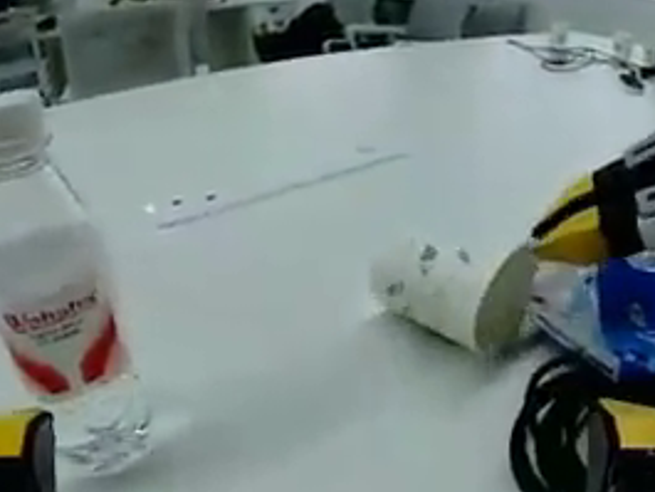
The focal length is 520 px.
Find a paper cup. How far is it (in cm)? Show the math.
Location: (463, 295)
Endpoints: (448, 337), (455, 248)
Apparent size = sqrt((455 - 448)^2 + (337 - 248)^2) = 89 px
Actual size ≈ 5.0 cm
Depth = focal length * actual size / apparent size = 520 * 5.0 / 89 = 29.2 cm
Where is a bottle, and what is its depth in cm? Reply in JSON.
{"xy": [40, 265], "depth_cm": 16.8}
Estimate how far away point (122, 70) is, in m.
1.785
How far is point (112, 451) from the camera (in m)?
0.212
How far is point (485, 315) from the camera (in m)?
0.261
